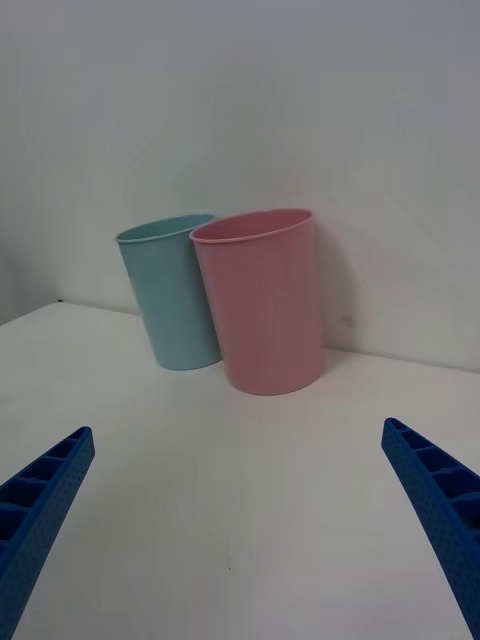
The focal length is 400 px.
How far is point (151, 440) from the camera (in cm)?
49.5
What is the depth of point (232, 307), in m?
0.492
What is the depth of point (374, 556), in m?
0.311
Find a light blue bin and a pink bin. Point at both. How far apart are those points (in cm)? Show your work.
Light blue bin: pixel (170, 292), depth ≈ 58.1 cm
Pink bin: pixel (263, 301), depth ≈ 47.6 cm
Difference in the image plane ≈ 13.1 cm
Depth difference = 58.1 - 47.6 = 10.5 cm
Straight-line distance = sqrt(difference in the image plane^2 + depth difference^2) = sqrt(13.1^2 + 10.5^2) = 16.8 cm
